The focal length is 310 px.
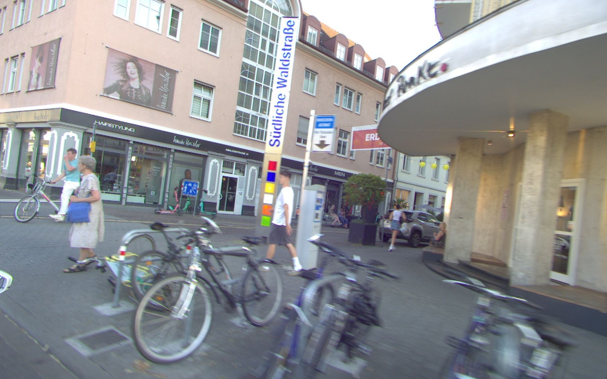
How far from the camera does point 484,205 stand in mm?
10292

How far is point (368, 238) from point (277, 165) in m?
5.06

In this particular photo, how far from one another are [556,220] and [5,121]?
2280 centimetres

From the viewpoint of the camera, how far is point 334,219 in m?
19.5

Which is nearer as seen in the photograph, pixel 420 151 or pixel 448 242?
pixel 448 242

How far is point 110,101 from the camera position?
14.1 metres

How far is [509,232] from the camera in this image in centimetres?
855

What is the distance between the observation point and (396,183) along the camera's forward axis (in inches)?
1085

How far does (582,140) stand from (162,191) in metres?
16.5

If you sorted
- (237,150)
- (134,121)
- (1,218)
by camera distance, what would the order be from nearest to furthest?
1. (1,218)
2. (134,121)
3. (237,150)

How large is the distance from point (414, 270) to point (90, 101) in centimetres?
1466

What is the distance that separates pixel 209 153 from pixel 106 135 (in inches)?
188

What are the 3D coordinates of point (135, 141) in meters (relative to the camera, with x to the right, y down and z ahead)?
(-8.06, -2.61, 14.82)

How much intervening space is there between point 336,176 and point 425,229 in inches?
403

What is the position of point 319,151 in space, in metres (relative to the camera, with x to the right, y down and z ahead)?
(0.29, -0.92, 6.33)

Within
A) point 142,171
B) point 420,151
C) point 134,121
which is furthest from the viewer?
point 142,171

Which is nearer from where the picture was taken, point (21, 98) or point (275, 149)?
point (275, 149)

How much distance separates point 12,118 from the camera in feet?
51.1

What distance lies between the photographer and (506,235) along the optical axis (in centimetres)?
875

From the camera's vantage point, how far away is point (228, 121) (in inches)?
694

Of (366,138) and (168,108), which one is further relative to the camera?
(366,138)

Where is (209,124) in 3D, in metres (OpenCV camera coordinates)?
(-5.20, -3.85, 16.96)

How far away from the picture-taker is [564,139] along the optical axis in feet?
19.6
